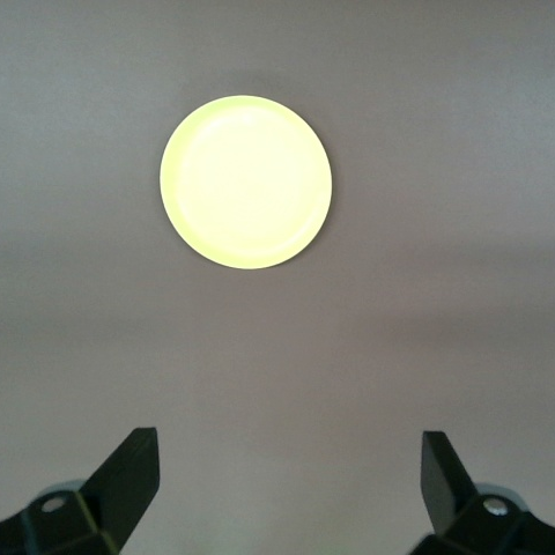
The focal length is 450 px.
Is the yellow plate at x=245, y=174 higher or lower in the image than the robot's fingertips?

higher

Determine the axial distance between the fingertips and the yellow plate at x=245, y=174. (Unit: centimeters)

35.1

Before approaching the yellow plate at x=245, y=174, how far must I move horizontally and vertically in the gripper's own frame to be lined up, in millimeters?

left by 73, then up by 137

